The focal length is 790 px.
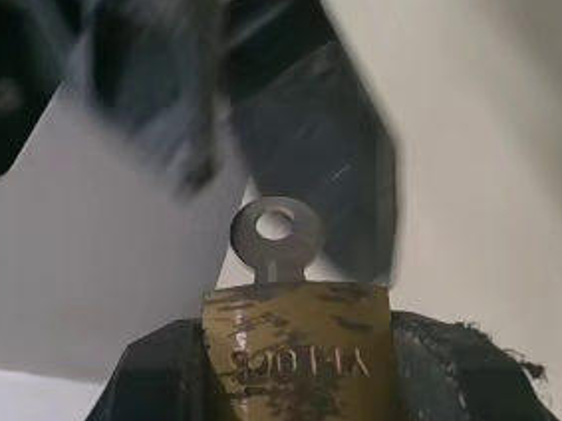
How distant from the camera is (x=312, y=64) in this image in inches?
5.80

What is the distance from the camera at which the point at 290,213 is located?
0.11 meters

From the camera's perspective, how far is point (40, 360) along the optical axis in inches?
31.95

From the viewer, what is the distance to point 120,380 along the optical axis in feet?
0.25

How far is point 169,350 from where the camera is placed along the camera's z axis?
0.279 ft

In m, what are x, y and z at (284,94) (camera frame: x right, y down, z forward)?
(0.001, -0.022, 0.149)

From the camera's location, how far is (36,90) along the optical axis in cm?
17.7

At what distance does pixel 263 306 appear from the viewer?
93 mm

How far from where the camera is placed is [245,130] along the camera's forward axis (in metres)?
0.16

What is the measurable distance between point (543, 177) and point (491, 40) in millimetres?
72

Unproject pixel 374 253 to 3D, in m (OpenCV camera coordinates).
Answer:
(0.016, 0.008, 0.136)

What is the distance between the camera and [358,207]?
135 mm

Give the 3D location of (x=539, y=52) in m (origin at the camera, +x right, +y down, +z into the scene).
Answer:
(0.087, -0.053, 0.273)
